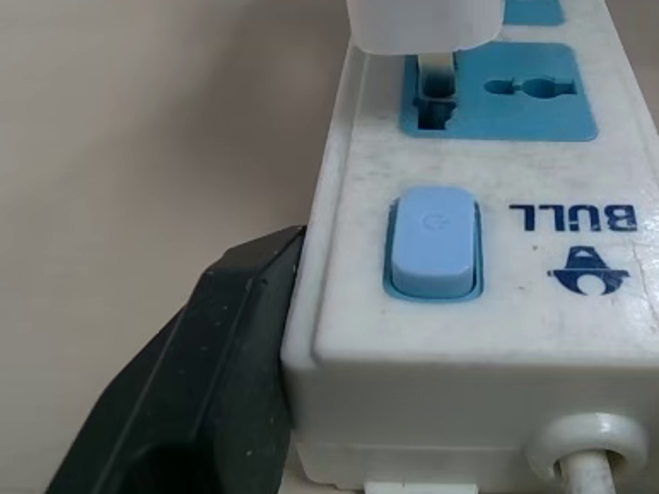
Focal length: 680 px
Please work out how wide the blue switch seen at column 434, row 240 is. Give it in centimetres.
That'd be about 1.2 cm.
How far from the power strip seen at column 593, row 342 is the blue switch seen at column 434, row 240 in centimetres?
About 2.4 cm.
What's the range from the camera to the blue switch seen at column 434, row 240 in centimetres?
It's about 8.9 cm away.
